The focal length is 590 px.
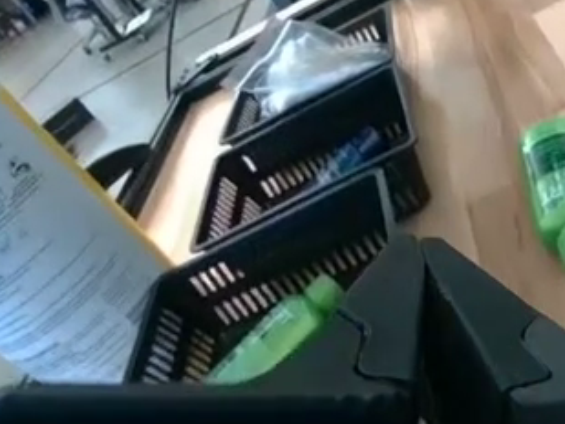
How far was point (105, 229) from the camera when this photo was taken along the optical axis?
0.36m

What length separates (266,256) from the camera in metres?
0.36

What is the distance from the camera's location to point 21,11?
5198 millimetres

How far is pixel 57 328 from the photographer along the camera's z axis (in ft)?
1.15

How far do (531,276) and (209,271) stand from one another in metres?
0.19

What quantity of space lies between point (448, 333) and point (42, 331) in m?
0.31

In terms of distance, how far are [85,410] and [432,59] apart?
1.650 feet

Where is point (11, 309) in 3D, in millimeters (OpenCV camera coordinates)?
(-140, 51, 338)

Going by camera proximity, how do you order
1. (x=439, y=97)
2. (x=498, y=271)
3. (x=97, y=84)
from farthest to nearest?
(x=97, y=84), (x=439, y=97), (x=498, y=271)

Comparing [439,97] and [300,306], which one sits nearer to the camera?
[300,306]

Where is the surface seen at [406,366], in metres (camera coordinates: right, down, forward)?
(0.013, 0.016, 0.061)

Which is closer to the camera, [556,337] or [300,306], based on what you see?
[556,337]

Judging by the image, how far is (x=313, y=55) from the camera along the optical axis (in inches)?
17.72

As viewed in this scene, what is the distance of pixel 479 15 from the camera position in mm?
506

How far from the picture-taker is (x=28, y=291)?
1.103 ft

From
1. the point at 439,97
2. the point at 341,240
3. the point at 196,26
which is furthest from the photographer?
the point at 196,26

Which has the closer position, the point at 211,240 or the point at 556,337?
the point at 556,337

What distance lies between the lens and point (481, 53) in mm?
456

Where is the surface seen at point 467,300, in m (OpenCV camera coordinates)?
(0.024, 0.012, 0.076)

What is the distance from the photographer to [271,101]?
0.46m

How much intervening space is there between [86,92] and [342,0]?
16.451ft

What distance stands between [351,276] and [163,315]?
110 millimetres

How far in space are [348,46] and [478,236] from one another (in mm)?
204
